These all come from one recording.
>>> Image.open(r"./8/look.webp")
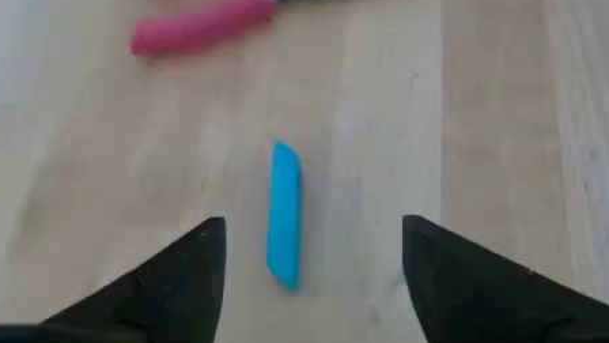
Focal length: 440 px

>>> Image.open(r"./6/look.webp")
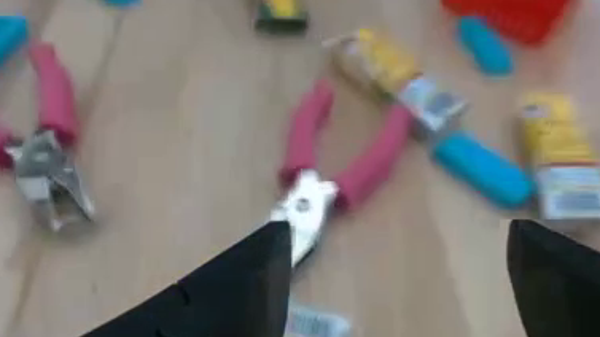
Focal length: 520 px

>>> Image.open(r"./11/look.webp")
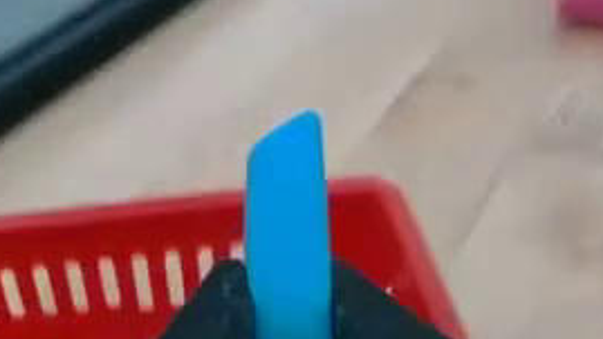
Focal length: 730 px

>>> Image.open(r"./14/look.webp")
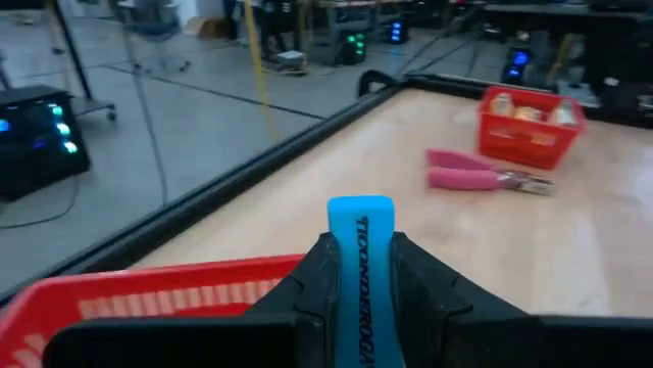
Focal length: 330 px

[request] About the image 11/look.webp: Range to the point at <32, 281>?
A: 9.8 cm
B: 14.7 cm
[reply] B
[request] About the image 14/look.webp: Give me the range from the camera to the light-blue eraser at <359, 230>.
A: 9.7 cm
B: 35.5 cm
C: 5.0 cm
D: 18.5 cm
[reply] A
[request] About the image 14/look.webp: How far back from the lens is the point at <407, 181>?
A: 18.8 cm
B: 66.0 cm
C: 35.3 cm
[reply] C
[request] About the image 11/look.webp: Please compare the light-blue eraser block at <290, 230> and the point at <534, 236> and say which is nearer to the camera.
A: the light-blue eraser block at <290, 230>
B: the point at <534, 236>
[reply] A
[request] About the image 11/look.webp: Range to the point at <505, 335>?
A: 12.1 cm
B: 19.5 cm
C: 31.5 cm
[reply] B
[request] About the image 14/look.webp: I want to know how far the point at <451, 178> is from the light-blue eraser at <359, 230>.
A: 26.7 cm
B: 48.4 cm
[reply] A
